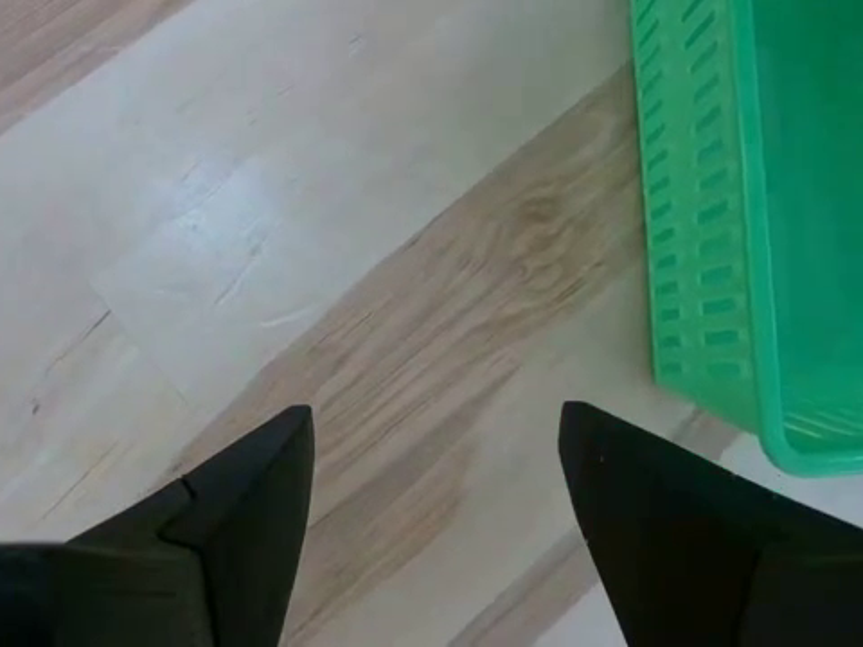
### Are my fingertips within 4 inches of the green basket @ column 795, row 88? True or false?
False

